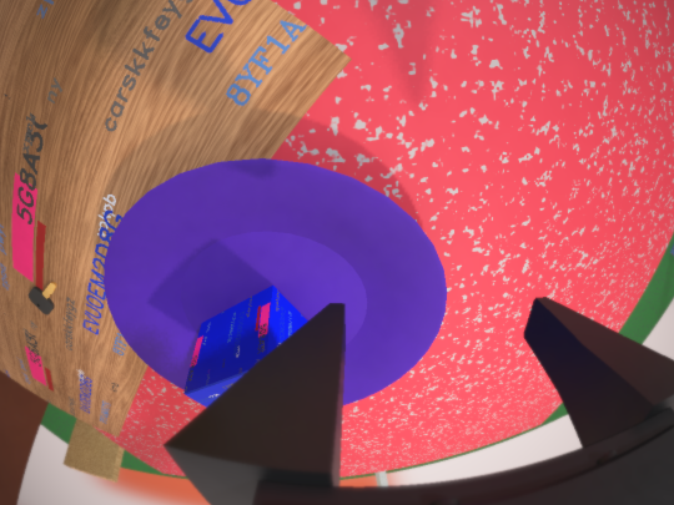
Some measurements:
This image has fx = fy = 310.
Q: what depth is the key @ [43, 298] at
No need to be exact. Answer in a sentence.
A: The range from the camera to the key @ [43, 298] is 17 cm.
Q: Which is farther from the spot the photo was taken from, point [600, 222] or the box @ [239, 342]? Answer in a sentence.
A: As for point [600, 222] and the box @ [239, 342], the farther away is point [600, 222].
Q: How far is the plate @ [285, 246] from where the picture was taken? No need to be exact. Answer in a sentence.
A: From where the picture was taken, the plate @ [285, 246] is about 17 cm away.
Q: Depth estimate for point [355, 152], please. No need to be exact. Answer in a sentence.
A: The camera sees point [355, 152] at a depth of 14 cm.
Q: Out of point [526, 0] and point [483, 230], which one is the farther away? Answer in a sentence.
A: Comparing point [526, 0] with point [483, 230], the object at greater depth is point [483, 230].
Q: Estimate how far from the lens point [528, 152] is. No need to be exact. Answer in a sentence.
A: From where the picture was taken, point [528, 152] is about 15 cm away.
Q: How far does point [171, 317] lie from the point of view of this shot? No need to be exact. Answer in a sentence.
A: From the viewpoint of this photo, point [171, 317] is 18 cm away.
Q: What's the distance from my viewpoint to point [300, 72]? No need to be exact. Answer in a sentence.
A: From the viewpoint of this photo, point [300, 72] is 12 cm away.
